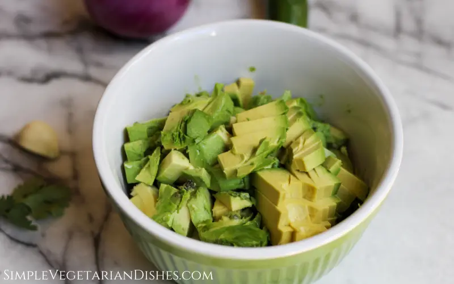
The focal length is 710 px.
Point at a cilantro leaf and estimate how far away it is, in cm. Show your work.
Pixel: (48, 201)
Edges: (30, 207), (70, 194)
Size in the image = √((70 − 30)² + (207 − 194)²) = 42 px
Physical size ≈ 2.4 cm
Depth = focal length × physical size / size in the image = 710 × 2.4 / 42 = 40.6 cm
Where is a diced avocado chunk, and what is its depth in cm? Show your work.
Pixel: (235, 236)
Edges: (198, 234), (268, 237)
Size in the image = √((268 − 198)² + (237 − 234)²) = 70 px
Physical size ≈ 3.3 cm
Depth = focal length × physical size / size in the image = 710 × 3.3 / 70 = 33.5 cm
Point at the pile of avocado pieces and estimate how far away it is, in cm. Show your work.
Pixel: (241, 168)
Edges: (127, 158), (367, 187)
Size in the image = √((367 − 127)² + (187 − 158)²) = 242 px
Physical size ≈ 12.3 cm
Depth = focal length × physical size / size in the image = 710 × 12.3 / 242 = 36.1 cm
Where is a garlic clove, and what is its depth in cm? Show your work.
Pixel: (40, 139)
Edges: (22, 129), (59, 151)
Size in the image = √((59 − 22)² + (151 − 129)²) = 43 px
Physical size ≈ 2.6 cm
Depth = focal length × physical size / size in the image = 710 × 2.6 / 43 = 42.9 cm
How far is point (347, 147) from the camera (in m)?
0.411
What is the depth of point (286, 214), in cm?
34.2
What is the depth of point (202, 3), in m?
0.551
